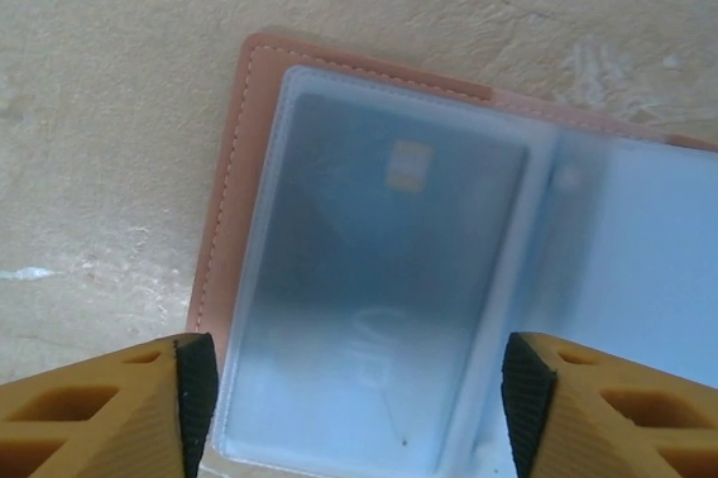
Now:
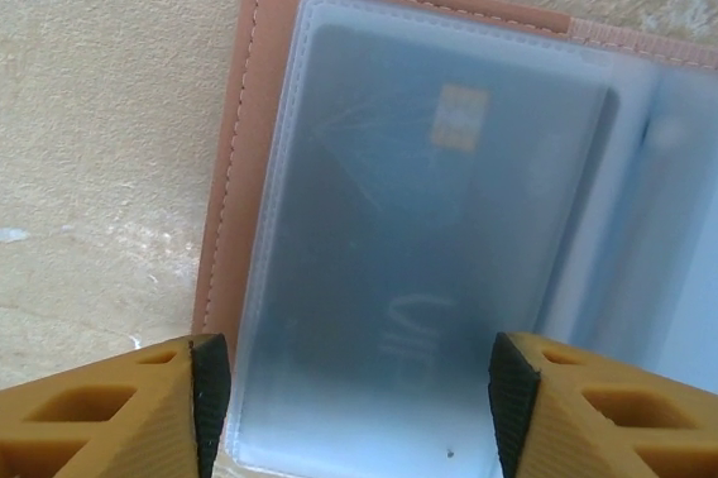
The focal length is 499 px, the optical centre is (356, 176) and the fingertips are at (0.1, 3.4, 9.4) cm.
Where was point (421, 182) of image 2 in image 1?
[379, 216]
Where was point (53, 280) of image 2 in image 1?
[72, 312]
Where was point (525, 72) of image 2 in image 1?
[461, 131]
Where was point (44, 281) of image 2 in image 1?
[64, 313]
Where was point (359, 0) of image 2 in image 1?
[331, 73]
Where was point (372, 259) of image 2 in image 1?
[340, 278]
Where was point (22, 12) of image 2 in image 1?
[55, 85]
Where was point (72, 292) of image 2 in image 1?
[88, 323]
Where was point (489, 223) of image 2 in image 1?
[434, 248]
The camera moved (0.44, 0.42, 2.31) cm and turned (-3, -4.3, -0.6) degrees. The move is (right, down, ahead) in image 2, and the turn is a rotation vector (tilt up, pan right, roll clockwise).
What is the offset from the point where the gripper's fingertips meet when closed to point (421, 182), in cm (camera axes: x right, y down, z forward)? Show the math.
In image 1: (379, 216)
Lens distortion: small
With the camera's turn undone = (379, 216) rotated by (3, 4.3, 0.6) degrees = (416, 190)
Shift in y = 190 - 182 = 8 px, too small to triangulate
Depth by eye ≈ 9.7 cm
Right of the camera = (x - centre x) · depth / focal length = (421 - 356) · 9.7 / 499 = 1.3 cm
Down from the camera = (y - centre y) · depth / focal length = (182 - 176) · 9.7 / 499 = 0.1 cm
From the fingertips = (right, down, depth) - fingertips = (1.3, 0.1, 9.7) - (0.1, 3.4, 9.4) = (1.2, -3.3, 0.3) cm
Between the fingers? no
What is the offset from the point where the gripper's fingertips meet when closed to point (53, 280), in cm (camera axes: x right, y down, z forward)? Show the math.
In image 1: (72, 312)
Lens distortion: small
With the camera's turn undone = (72, 312) rotated by (3, 4.3, 0.6) degrees = (122, 277)
Shift in x = 122 - 53 = 69 px
Pixels from centre = 122 - 356 = -234 px
Depth = (focal length · move right - pixels from centre · move ahead) / shift = (499 · 0.44 - (-234) · 2.31) / 69 = (219.56 - (-540.54)) / 69 = 760.1 / 69 = 11.0 cm
Right of the camera = (x - centre x) · depth / focal length = (53 - 356) · 11.0 / 499 = -6.7 cm
Down from the camera = (y - centre y) · depth / focal length = (280 - 176) · 11.0 / 499 = 2.3 cm
From the fingertips = (right, down, depth) - fingertips = (-6.7, 2.3, 11.0) - (0.1, 3.4, 9.4) = (-6.8, -1.1, 1.6) cm
Between the fingers? no
